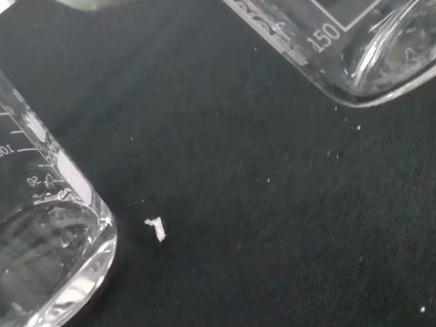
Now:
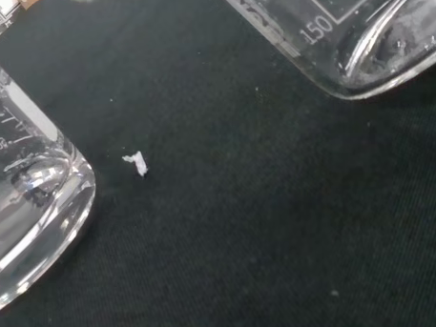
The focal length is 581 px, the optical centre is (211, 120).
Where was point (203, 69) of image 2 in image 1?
[220, 132]
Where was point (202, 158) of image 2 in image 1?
[215, 238]
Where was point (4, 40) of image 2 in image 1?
[17, 17]
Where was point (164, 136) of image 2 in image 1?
[181, 200]
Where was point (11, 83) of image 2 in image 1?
[57, 149]
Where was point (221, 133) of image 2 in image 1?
[233, 216]
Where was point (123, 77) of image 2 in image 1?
[142, 114]
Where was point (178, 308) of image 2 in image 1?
out of view
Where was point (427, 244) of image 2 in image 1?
out of view
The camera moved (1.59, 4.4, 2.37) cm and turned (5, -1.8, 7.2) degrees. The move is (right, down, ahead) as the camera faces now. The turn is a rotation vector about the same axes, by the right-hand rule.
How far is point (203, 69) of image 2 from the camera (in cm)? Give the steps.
Match in image 1: (220, 132)
Lens distortion: small
With the camera's turn undone = (220, 132) rotated by (-5, 1.8, -7.2) degrees = (243, 180)
Parallax in y = 180 - 69 = 111 px
Pixels from centre = 180 - 120 = 60 px
Depth = (focal length * move down - pixels from centre * move ahead) / parallax = (581 * 4.4 - 60 * 2.37) / 111 = (2556.4 - 142.2) / 111 = 2414.2 / 111 = 21.7 cm
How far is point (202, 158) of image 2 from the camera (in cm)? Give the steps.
Match in image 1: (215, 238)
Lens distortion: small
With the camera's turn undone = (215, 238) rotated by (-5, 1.8, -7.2) degrees = (252, 289)
Parallax in y = 289 - 158 = 131 px
Pixels from centre = 289 - 120 = 169 px
Depth = (focal length * move down - pixels from centre * move ahead) / parallax = (581 * 4.4 - 169 * 2.37) / 131 = (2556.4 - 400.53) / 131 = 2155.87 / 131 = 16.5 cm
